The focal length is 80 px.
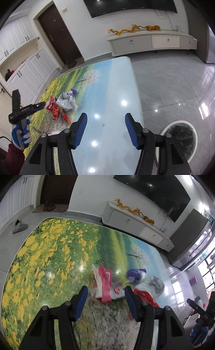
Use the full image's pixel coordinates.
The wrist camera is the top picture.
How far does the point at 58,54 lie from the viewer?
1993mm

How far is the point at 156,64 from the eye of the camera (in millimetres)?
941

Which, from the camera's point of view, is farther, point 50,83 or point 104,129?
point 50,83

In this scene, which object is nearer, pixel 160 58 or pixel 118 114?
pixel 118 114

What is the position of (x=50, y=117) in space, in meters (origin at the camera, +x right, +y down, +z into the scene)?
(-0.234, 0.100, 0.284)

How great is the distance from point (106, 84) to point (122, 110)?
4.58 inches

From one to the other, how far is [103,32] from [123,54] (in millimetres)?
515

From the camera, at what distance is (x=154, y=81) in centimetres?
78.1

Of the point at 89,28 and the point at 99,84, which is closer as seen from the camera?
the point at 99,84

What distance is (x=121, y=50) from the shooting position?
108.5cm

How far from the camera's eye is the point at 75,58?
211.8 cm

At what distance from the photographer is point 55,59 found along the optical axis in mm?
1916

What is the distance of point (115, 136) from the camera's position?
0.170 m

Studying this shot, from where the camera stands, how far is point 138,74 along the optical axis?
36.26 inches

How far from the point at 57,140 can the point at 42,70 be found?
90.39 inches

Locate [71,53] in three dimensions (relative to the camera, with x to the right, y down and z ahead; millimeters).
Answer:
(-962, -1134, 2005)

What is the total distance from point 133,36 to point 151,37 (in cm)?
29.4
